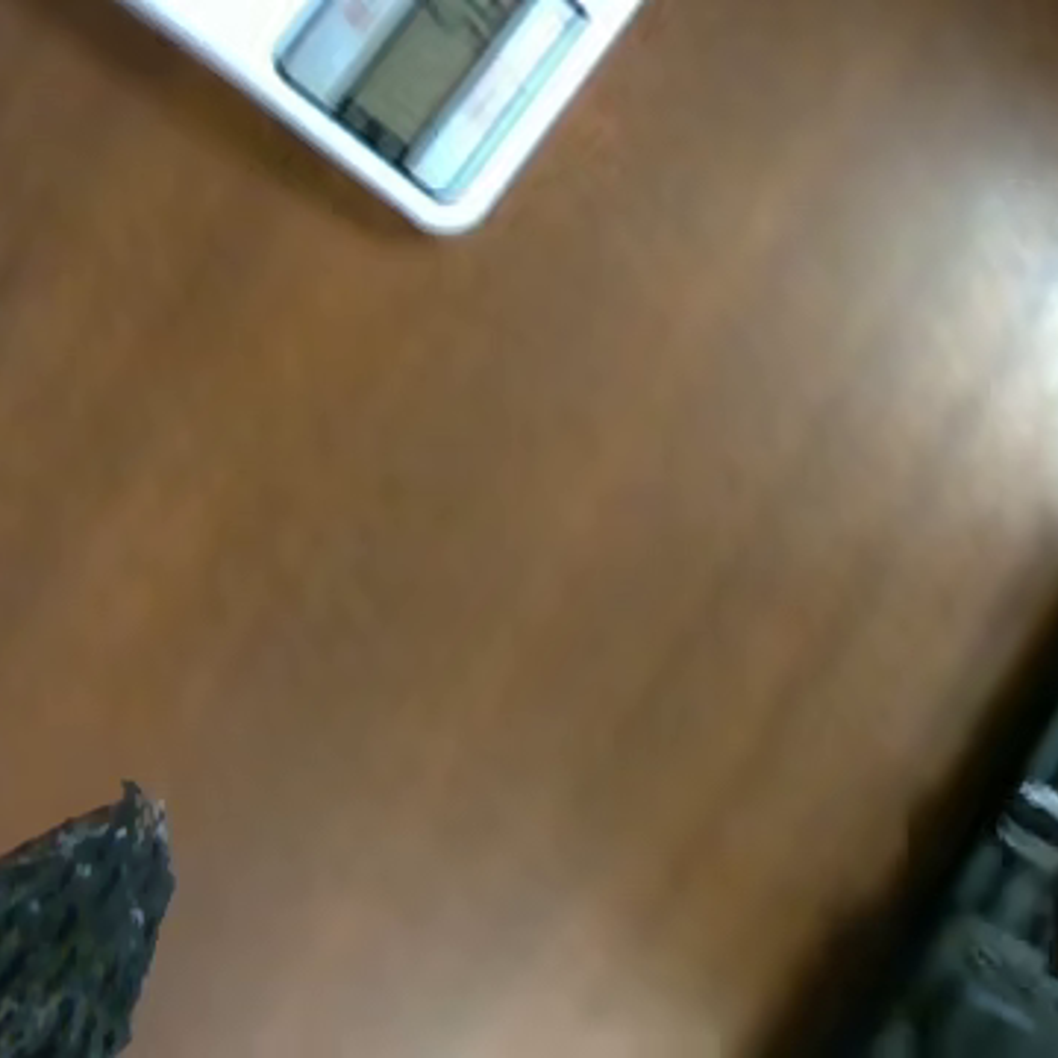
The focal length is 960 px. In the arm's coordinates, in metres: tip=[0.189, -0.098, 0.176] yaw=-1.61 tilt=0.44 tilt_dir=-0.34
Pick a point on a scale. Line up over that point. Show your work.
Scale: at (421, 86)
Going straight down, the gripper lands at: (533, 620)
Error right in the image ≈ -0.033 m
Error up in the image ≈ 0.146 m
Image right, in the arm's axes = (cos(yaw), sin(yaw)) = (cos(-1.61), sin(-1.61)) = (-0.039, -0.999)
Image up, in the arm's axes = (-sin(yaw), cos(yaw)) = (0.999, -0.039)
Move = error right · image right + error up · image up = -0.033 · (-0.039, -0.999) + 0.146 · (0.999, -0.039) = (0.147, 0.027) m
Goal = tip + move = (0.189, -0.098) + (0.147, 0.027) = (0.336, -0.071) m
Distance to move = √(0.147² + 0.027²) = 0.149 m
Lined up already (within 0.02 m)? 0.149 ≥ 0.02, so no
